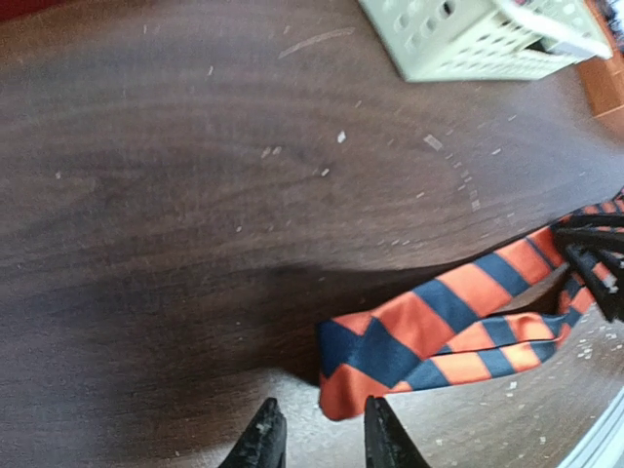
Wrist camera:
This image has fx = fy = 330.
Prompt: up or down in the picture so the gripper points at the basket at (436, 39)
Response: Up

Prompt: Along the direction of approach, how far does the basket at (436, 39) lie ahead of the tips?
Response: Roughly 108 mm

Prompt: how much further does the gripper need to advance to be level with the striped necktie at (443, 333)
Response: Roughly 55 mm

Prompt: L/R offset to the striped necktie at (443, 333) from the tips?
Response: 58 mm right

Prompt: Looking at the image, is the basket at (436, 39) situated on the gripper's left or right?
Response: Right

